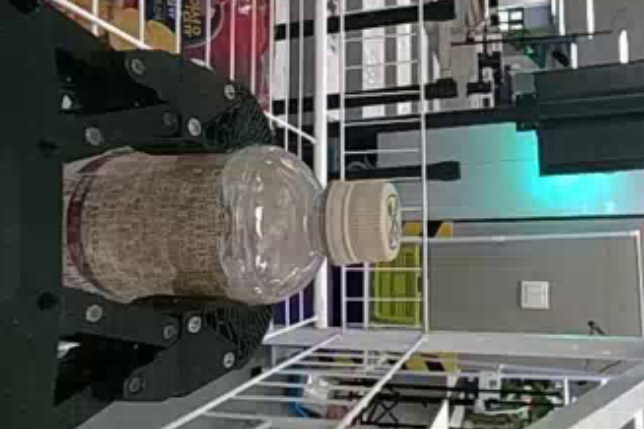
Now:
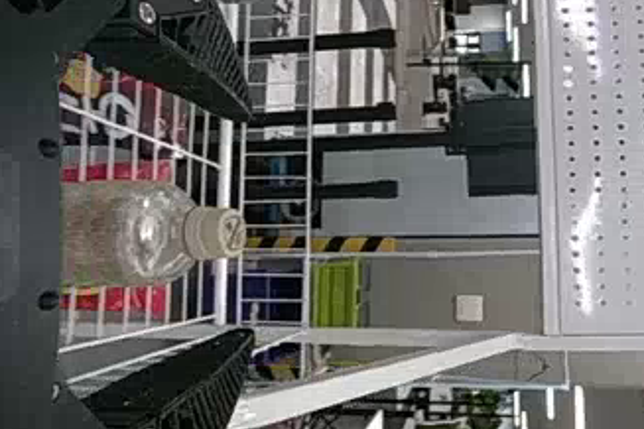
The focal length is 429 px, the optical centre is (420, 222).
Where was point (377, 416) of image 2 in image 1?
[442, 407]
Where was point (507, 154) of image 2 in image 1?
[588, 128]
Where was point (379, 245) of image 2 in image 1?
[438, 229]
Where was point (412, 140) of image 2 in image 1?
[480, 116]
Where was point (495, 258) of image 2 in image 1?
[561, 242]
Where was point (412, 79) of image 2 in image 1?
[456, 58]
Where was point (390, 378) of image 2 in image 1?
[612, 424]
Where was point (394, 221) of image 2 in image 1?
[452, 204]
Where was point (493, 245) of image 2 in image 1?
[559, 227]
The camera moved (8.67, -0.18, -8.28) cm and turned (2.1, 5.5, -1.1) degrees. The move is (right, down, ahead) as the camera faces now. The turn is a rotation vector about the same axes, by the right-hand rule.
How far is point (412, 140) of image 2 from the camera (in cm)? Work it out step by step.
Match in image 1: (480, 116)
Lens distortion: small
With the camera's turn undone = (480, 116) rotated by (-2.1, -5.5, 1.1) degrees = (440, 134)
Disparity in x = 440 − 412 = 28 px
Pixels from centre = 440 − 420 = 20 px
Depth = (focal length × move right − pixels from centre × move ahead) ÷ disparity = (429 × 8.67 − 20 × (-8.28)) ÷ 28 = (3719.43 − (-165.6)) ÷ 28 = 3885.03 ÷ 28 = 138.8 cm
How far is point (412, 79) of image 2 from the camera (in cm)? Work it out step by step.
Match in image 1: (456, 58)
Lens distortion: small
With the camera's turn undone = (456, 58) rotated by (-2.1, -5.5, 1.1) degrees = (417, 77)
Disparity in x = 417 − 412 = 5 px, too small to triangulate
Depth ≈ 690.6 cm
